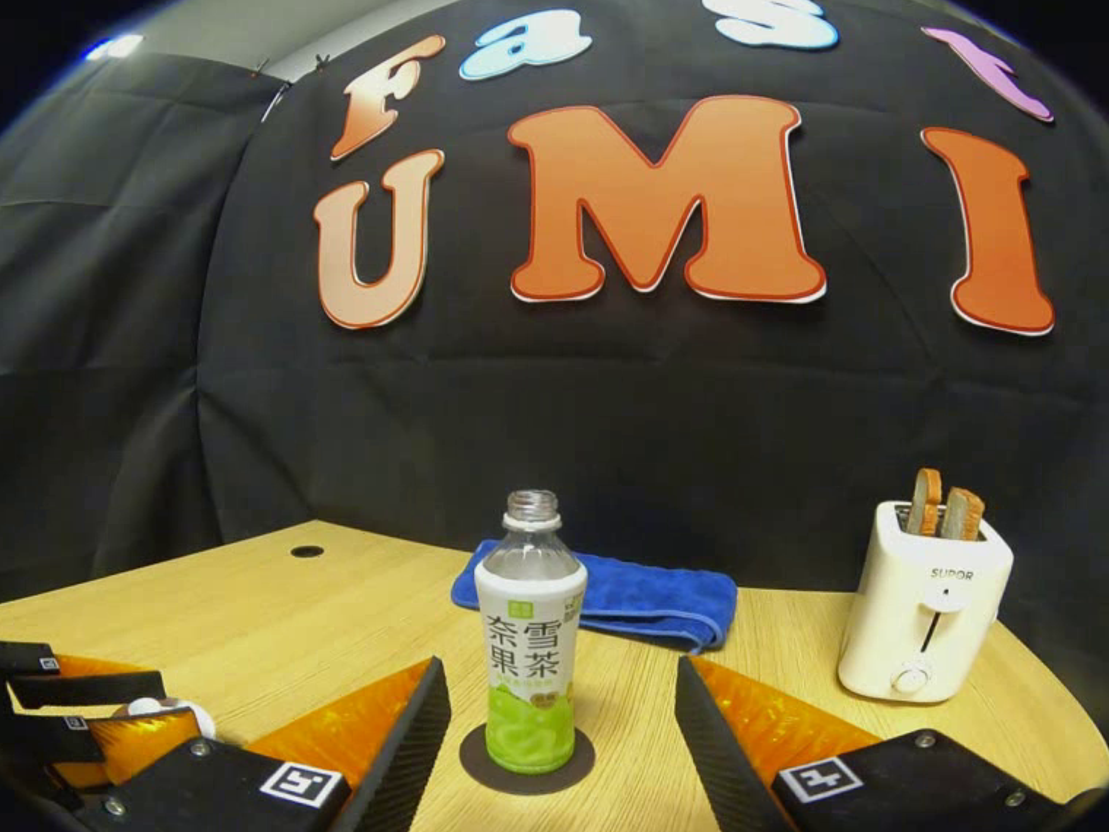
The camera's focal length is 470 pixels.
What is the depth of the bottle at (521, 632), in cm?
23.0
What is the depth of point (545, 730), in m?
0.233
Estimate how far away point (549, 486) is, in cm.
62.6
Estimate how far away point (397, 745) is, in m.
0.091
